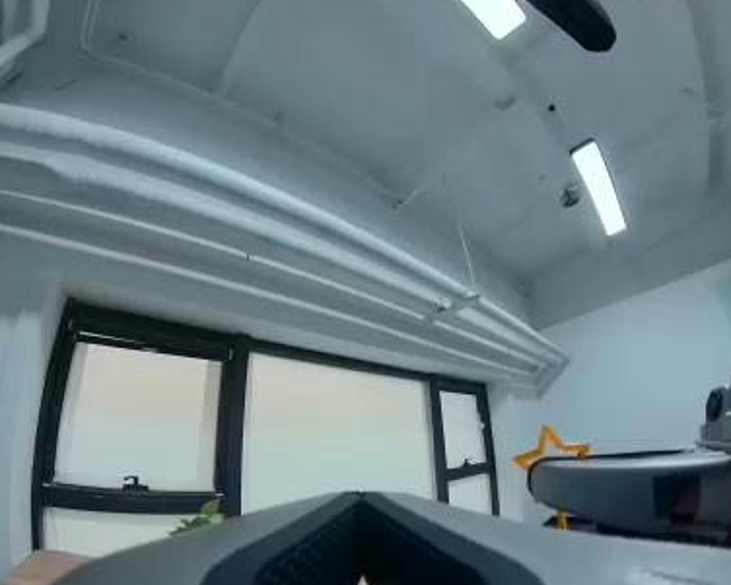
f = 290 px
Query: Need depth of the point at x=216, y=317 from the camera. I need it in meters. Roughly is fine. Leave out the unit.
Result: 1.3
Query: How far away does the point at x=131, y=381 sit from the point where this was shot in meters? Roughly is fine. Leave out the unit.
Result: 1.1
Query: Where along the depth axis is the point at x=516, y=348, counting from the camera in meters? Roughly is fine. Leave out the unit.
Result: 2.6
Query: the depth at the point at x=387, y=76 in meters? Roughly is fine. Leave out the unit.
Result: 1.7
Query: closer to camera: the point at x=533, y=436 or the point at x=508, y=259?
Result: point at x=533, y=436
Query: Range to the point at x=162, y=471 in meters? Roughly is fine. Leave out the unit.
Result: 1.0
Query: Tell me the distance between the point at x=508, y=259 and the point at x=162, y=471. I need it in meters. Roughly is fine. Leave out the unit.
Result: 3.7
